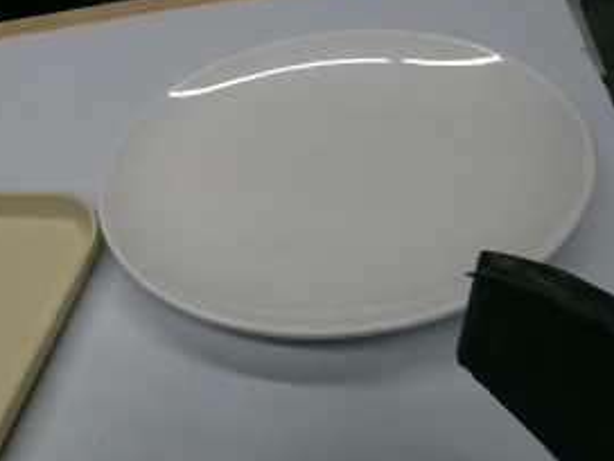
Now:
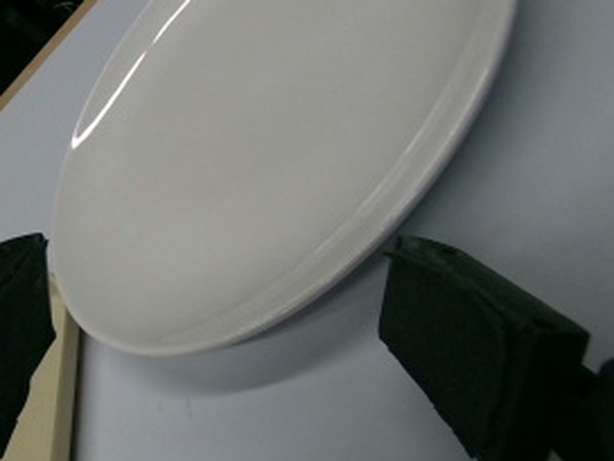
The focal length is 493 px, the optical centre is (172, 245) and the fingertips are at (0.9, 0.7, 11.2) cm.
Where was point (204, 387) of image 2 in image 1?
[214, 357]
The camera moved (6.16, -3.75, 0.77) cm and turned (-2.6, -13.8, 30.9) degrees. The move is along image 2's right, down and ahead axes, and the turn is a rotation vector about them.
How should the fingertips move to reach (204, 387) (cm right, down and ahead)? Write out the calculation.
Match in image 1: (214, 357)
Lens distortion: small
With the camera's turn undone = (214, 357) rotated by (2.6, 13.8, -30.9) degrees = (382, 269)
Disparity in x = 382 - 204 = 178 px
Pixels from centre = 382 - 172 = 210 px
Depth = (focal length * move right - pixels from centre * move ahead) / disparity = (493 * 6.16 - 210 * 0.77) / 178 = (3036.88 - 161.7) / 178 = 2875.18 / 178 = 16.2 cm
Right of the camera = (x - centre x) * depth / focal length = (204 - 172) * 16.2 / 493 = 1.1 cm
Down from the camera = (y - centre y) * depth / focal length = (387 - 245) * 16.2 / 493 = 4.7 cm
From the fingertips = (right, down, depth) - fingertips = (1.1, 4.7, 16.2) - (0.9, 0.7, 11.2) = (0.2, 4.0, 5.0) cm
Between the fingers? no
